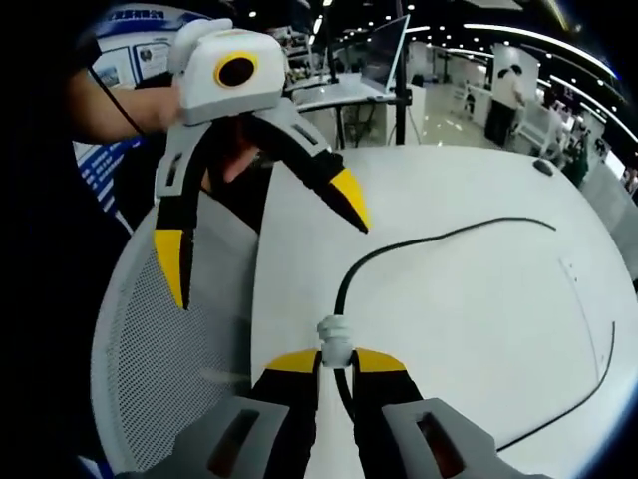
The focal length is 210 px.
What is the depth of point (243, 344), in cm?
24.9
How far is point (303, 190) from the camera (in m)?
0.424
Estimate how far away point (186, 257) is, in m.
0.109
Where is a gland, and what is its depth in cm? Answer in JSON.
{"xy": [336, 339], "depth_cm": 11.2}
